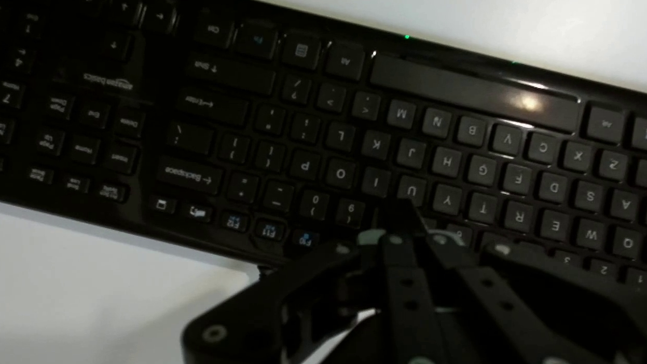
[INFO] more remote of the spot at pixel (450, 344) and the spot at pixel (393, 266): the spot at pixel (393, 266)
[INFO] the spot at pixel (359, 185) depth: 19.7 cm
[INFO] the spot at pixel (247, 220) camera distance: 19.4 cm
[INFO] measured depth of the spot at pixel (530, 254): 11.8 cm
